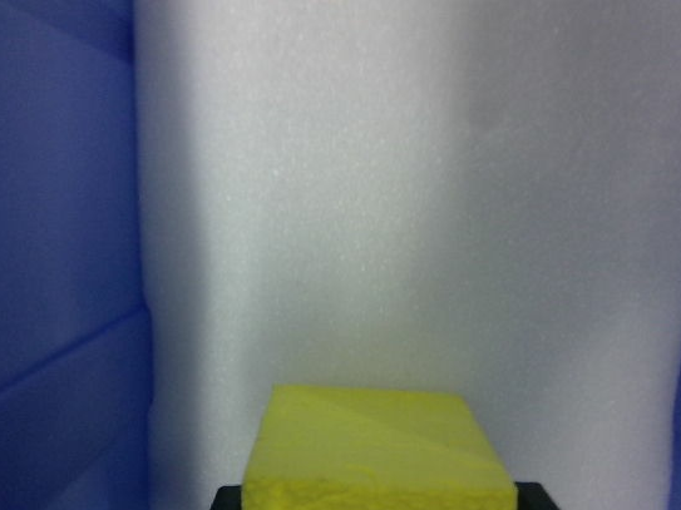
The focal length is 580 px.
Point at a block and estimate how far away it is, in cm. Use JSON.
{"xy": [378, 500], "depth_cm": 12.8}
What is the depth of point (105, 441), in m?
0.165
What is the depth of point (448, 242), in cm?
17.7
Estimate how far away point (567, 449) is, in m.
0.189
